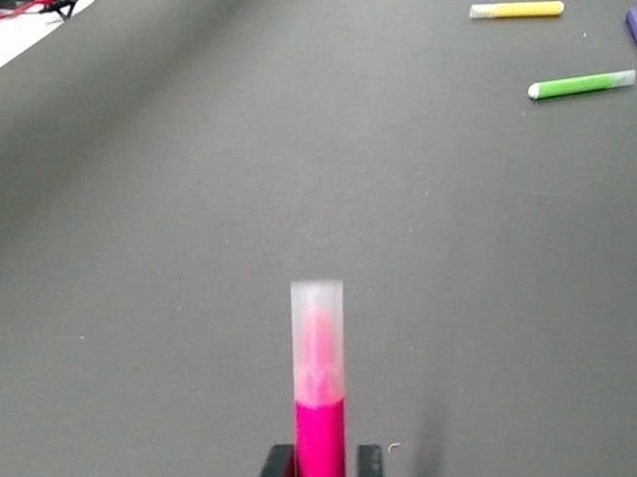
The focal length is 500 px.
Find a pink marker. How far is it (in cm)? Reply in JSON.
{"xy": [317, 301], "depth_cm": 37.3}
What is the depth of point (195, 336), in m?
0.35
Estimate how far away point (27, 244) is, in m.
0.40
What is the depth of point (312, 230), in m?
0.42
